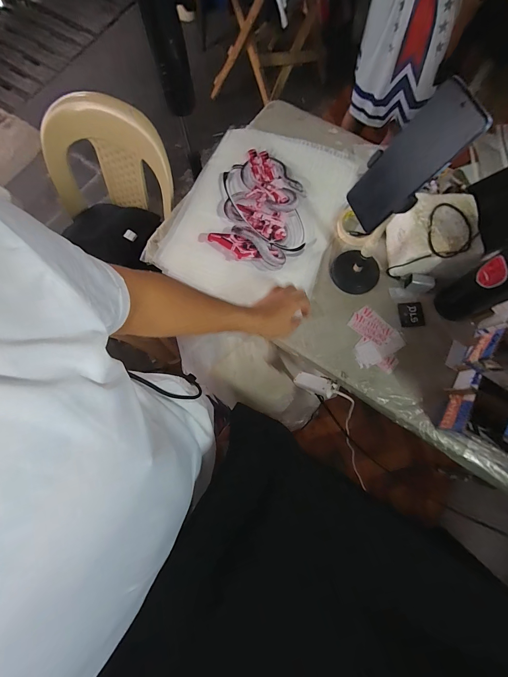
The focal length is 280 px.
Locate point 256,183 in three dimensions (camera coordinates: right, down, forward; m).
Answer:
(0.007, -0.402, 0.735)

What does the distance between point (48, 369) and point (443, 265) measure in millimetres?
691

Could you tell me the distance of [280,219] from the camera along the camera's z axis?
70.7 centimetres

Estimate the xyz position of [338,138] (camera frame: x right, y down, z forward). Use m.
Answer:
(0.233, -0.550, 0.779)

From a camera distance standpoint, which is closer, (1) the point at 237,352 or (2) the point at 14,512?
(2) the point at 14,512

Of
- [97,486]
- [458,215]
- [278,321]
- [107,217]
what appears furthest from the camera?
[107,217]

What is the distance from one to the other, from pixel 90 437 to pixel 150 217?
86.9cm

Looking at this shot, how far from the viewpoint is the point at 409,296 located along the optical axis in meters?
0.64

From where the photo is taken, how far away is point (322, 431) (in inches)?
50.44

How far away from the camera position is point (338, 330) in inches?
24.91

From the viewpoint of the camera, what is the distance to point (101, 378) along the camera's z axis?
0.17 metres

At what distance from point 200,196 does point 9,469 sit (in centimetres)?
72.9

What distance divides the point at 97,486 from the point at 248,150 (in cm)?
84.3

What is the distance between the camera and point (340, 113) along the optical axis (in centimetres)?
180.8

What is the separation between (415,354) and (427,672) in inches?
20.26

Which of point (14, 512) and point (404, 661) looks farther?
point (404, 661)

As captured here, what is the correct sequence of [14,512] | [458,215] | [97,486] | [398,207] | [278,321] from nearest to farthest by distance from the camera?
[14,512]
[97,486]
[398,207]
[278,321]
[458,215]

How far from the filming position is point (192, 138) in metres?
1.84

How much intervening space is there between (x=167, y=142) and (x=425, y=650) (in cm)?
234.3

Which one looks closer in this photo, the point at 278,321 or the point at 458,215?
the point at 278,321

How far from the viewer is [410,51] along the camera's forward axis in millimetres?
875

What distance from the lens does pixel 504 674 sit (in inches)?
15.08

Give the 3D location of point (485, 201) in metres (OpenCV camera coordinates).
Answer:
(0.876, -0.521, 1.074)
